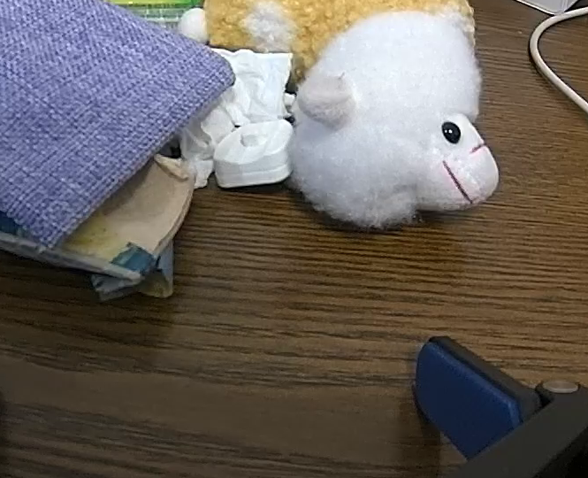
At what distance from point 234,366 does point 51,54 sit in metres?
0.104

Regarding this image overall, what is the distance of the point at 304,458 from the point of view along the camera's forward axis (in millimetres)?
145

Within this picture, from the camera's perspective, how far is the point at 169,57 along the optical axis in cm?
20.2

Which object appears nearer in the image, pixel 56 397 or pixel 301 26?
pixel 56 397

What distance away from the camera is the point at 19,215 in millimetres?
152

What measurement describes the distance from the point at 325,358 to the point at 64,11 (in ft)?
0.438

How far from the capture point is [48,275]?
177mm

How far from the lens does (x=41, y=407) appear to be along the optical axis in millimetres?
146

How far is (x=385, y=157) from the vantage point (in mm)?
180

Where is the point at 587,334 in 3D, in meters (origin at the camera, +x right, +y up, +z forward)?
(0.087, -0.029, 0.179)

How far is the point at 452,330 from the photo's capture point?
17.7 cm

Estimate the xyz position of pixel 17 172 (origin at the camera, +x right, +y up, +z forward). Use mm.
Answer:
(-70, 16, 156)

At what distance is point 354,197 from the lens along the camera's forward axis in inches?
7.40

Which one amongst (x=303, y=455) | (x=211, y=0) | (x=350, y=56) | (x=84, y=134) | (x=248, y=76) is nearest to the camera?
(x=303, y=455)

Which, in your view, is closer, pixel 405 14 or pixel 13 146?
pixel 13 146

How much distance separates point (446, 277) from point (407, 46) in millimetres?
70

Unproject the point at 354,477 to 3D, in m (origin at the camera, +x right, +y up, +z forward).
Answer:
(0.015, -0.054, 0.143)

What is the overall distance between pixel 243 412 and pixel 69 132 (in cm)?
8.6

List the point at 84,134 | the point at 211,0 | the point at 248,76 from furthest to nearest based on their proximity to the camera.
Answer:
the point at 211,0, the point at 248,76, the point at 84,134

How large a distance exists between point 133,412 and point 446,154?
110 mm

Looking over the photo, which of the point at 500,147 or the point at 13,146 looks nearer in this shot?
the point at 13,146

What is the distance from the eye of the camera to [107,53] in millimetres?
188
